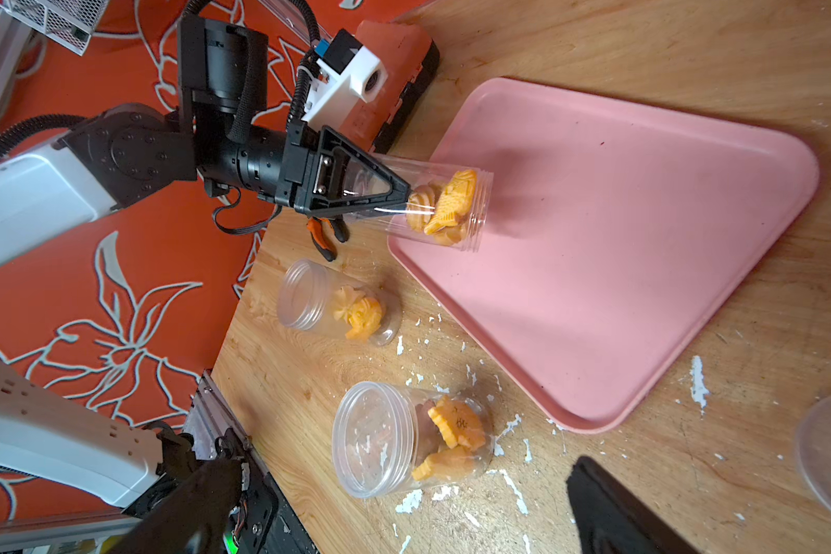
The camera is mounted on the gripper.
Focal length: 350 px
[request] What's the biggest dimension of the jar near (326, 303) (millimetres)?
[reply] Looks like 139 mm.
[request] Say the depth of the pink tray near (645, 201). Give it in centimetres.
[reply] It's roughly 26.2 cm from the lens.
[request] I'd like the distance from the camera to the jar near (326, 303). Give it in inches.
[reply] Estimated at 13.0 in.
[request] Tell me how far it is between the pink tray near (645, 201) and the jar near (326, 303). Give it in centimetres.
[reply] Roughly 27.4 cm in a straight line.
